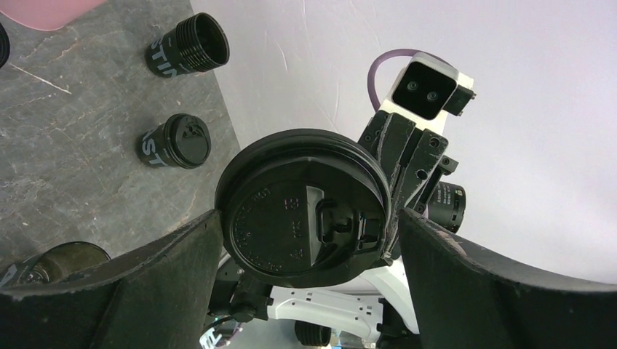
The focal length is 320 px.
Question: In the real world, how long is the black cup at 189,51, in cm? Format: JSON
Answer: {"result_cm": 15.0}

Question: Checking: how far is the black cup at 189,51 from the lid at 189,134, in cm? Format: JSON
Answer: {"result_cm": 14.4}

